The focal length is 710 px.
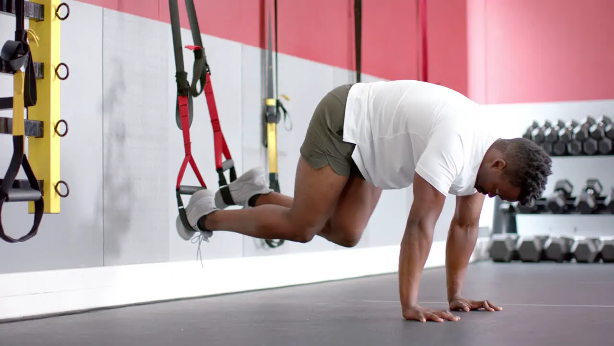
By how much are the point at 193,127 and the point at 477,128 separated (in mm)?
1586

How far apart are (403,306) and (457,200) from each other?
1.84 feet

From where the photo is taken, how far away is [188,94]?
9.14 feet

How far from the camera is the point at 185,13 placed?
346cm

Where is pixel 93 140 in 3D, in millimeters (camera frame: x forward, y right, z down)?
(2904, -873, -134)

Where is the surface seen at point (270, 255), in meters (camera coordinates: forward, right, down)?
(3.85, -0.20, 0.45)

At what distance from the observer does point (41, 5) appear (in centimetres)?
243

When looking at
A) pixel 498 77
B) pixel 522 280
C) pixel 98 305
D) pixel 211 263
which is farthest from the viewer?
pixel 498 77

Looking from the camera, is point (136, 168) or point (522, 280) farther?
point (522, 280)

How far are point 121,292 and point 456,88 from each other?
4261mm

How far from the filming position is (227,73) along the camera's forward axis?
143 inches

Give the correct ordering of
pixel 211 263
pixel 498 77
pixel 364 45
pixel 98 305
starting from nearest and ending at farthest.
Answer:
pixel 98 305 < pixel 211 263 < pixel 364 45 < pixel 498 77

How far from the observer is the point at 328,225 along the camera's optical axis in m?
2.80

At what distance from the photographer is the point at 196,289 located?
3.32m

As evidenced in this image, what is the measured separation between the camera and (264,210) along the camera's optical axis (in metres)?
2.71

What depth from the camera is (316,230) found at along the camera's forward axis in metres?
2.66

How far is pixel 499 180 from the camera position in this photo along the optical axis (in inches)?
89.1

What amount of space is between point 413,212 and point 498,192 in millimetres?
310

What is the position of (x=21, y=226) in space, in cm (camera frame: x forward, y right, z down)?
(261, -105, 20)

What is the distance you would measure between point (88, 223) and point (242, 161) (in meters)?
1.07

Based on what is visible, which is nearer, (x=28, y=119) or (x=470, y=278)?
(x=28, y=119)

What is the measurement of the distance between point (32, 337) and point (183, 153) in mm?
1397

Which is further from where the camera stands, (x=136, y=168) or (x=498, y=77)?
(x=498, y=77)
